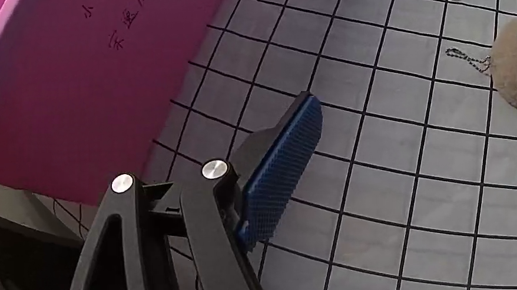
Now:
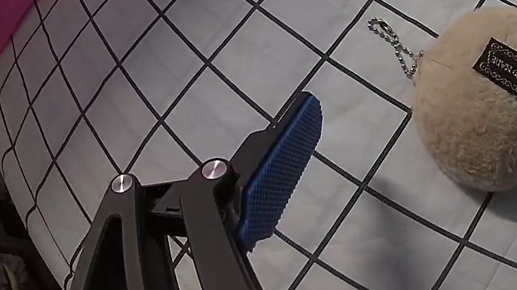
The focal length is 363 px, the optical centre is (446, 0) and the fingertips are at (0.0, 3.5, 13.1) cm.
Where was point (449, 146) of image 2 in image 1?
out of view
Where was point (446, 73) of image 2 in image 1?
[512, 59]
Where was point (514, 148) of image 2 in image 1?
out of view
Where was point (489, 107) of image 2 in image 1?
out of view
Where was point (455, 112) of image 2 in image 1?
out of view
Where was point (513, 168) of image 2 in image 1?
out of view
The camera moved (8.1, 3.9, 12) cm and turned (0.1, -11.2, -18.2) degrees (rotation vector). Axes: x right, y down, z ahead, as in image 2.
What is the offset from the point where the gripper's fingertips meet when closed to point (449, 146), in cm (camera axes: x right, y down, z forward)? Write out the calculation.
Same point in image 1: out of view, so can't triangulate
Estimated depth: about 11.8 cm
Right of the camera: about 0.1 cm
Down from the camera: about 5.0 cm
From the fingertips = (right, down, depth) - fingertips = (0.1, 5.0, 11.8) - (0.0, 3.5, 13.1) = (0.1, 1.5, -1.3) cm
Would closing now pinch that exact spot? maybe
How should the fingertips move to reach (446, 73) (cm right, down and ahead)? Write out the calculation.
Same point in image 1: (512, 59)
Lens distortion: small
Corrected for the turn = (512, 59) rotated by (-0.1, 11.2, 18.2) degrees = (564, 93)
Parallax in x = 564 - 446 = 118 px
Pixels from centre = 564 - 446 = 118 px
Depth = (focal length * move right - pixels from centre * move ahead) / parallax = (363 * 8.1 - 118 * 12) / 118 = (2940.3 - 1416) / 118 = 1524.3 / 118 = 12.9 cm
Right of the camera = (x - centre x) * depth / focal length = (446 - 446) * 12.9 / 363 = 0.0 cm
Down from the camera = (y - centre y) * depth / focal length = (73 - 0) * 12.9 / 363 = 2.6 cm
From the fingertips = (right, down, depth) - fingertips = (0.0, 2.6, 12.9) - (0.0, 3.5, 13.1) = (0.0, -0.9, -0.2) cm
Would closing now pinch that exact spot? yes
